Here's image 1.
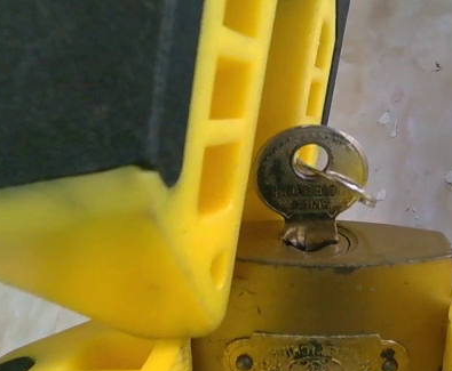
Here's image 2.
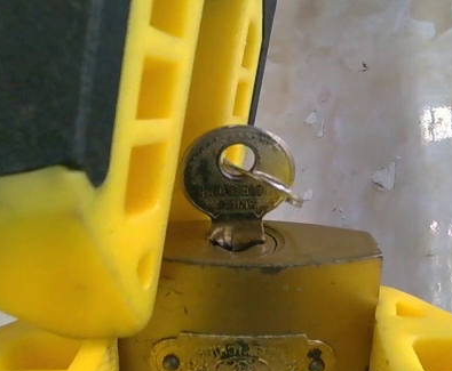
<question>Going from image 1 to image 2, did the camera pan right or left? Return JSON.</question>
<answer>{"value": "right"}</answer>
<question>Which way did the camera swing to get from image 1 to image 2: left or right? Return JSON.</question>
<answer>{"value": "right"}</answer>
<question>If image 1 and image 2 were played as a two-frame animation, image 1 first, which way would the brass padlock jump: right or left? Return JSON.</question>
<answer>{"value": "left"}</answer>
